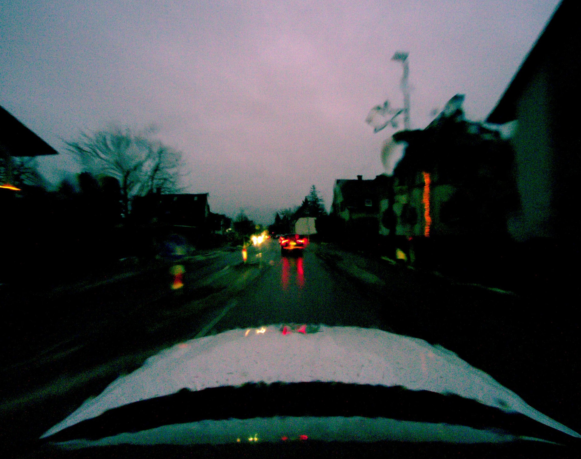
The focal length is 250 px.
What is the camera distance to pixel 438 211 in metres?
16.7

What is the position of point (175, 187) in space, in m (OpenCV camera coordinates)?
(-10.23, -3.61, 22.10)

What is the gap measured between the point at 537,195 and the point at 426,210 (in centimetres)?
758

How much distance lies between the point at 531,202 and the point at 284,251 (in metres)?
14.0

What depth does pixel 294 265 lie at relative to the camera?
61.6 ft

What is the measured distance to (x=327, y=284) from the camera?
7448mm

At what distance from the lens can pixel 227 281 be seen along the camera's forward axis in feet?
26.9

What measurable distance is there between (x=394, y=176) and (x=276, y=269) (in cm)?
1578

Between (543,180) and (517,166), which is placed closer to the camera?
(543,180)

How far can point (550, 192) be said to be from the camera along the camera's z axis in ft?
28.6

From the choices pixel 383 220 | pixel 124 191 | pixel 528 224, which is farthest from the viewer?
pixel 383 220

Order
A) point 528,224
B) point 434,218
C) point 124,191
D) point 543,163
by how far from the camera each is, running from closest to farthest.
point 543,163 → point 528,224 → point 434,218 → point 124,191

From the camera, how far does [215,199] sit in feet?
18.9

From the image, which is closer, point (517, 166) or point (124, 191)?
point (517, 166)

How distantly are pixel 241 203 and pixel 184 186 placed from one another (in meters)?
12.5

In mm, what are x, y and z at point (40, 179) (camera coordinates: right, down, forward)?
(-25275, -4915, 25588)

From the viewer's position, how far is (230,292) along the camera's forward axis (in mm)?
6308

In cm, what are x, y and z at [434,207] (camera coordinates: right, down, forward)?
(989, -147, 1669)

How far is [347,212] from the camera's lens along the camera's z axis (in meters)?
37.2

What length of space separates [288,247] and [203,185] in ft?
43.8

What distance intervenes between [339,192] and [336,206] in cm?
302

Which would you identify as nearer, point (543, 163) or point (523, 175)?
point (543, 163)

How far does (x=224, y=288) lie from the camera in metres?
6.55
